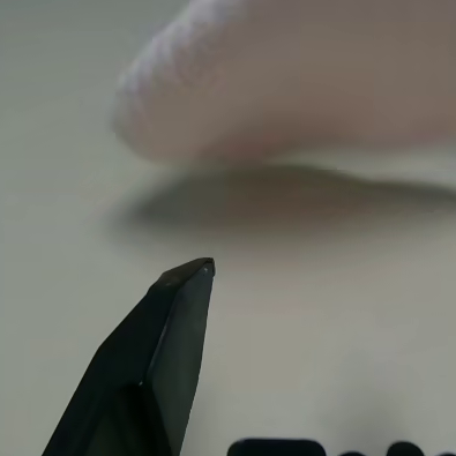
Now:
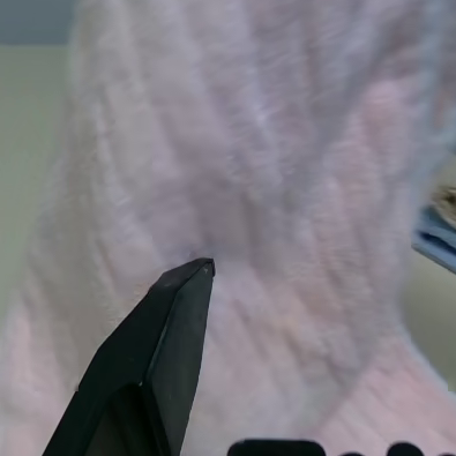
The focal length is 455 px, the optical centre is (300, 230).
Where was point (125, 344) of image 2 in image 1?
on the gripper
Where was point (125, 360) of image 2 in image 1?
on the gripper
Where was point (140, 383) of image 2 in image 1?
on the gripper
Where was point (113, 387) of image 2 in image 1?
on the gripper
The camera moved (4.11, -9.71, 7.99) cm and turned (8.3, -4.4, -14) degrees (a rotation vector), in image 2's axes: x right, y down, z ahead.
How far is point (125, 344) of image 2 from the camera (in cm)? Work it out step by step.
Match in image 1: it moves with the camera, so can't triangulate
Depth ≈ 8.1 cm
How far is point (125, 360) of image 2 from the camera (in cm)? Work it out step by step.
Match in image 1: it moves with the camera, so can't triangulate
Depth ≈ 7.7 cm
